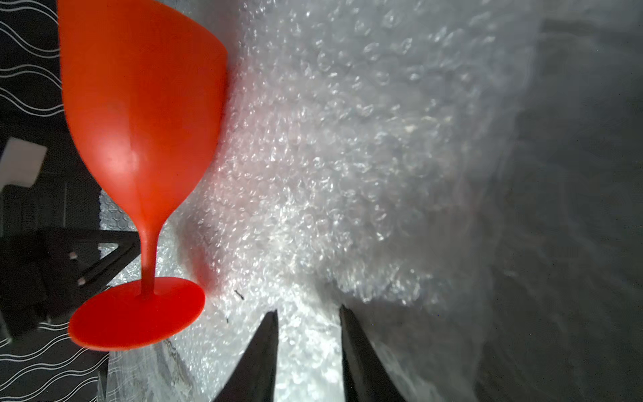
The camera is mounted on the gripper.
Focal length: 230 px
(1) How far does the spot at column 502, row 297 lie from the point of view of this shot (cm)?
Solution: about 6.4 centimeters
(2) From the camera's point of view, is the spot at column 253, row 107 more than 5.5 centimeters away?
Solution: yes
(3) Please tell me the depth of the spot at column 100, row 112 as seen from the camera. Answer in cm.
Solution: about 10.9 centimeters
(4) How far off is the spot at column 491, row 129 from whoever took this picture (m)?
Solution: about 0.066 meters
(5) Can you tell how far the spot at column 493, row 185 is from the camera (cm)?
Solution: about 6.5 centimeters
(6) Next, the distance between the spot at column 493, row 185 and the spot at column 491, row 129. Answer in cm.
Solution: about 1.5 centimeters
